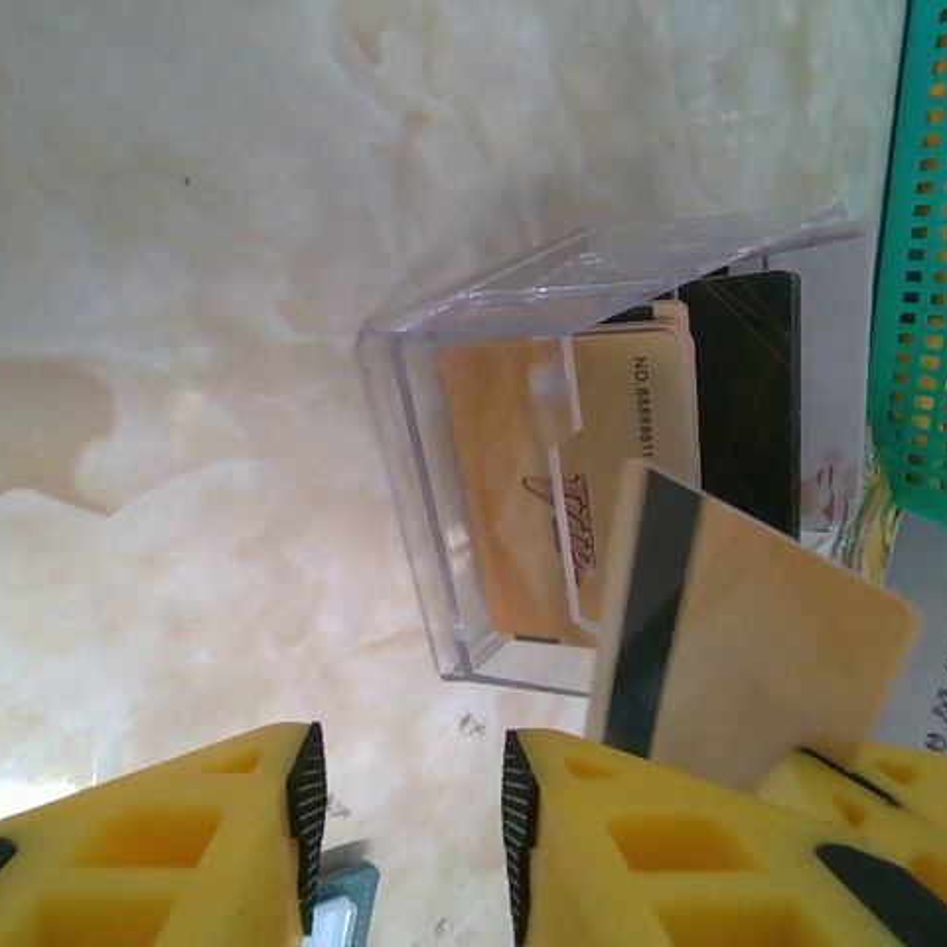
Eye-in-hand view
The approach depth from the fingertips to the tan credit card seen at column 758, row 652 is about 1.4 inches.
Relative to the end effector, the tan credit card seen at column 758, row 652 falls on the right.
